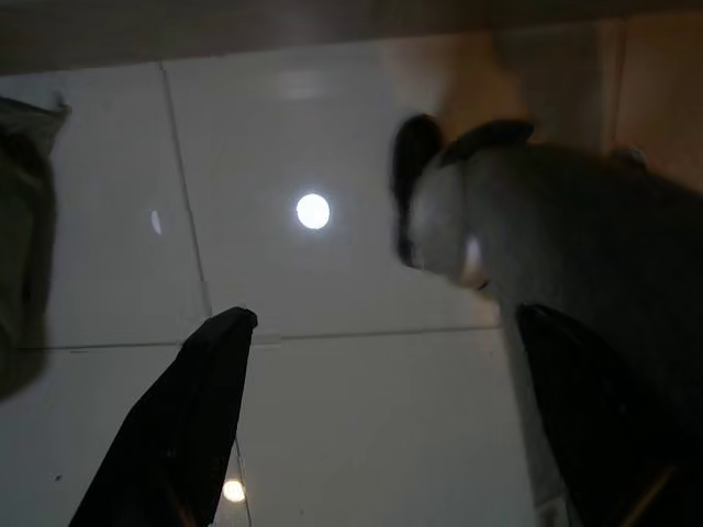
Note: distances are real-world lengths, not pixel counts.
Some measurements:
The straight-line distance between the spot at pixel (245, 269) and the spot at pixel (207, 427) is 60.6cm.
The straight-line distance between the spot at pixel (136, 410) and the spot at pixel (185, 276) is 64.0cm.
The straight-line distance between the spot at pixel (181, 286) and the spot at pixel (162, 172) is 17.2cm.
Depth comparison of the spot at pixel (245, 269) and the spot at pixel (207, 427): the farther is the spot at pixel (245, 269).
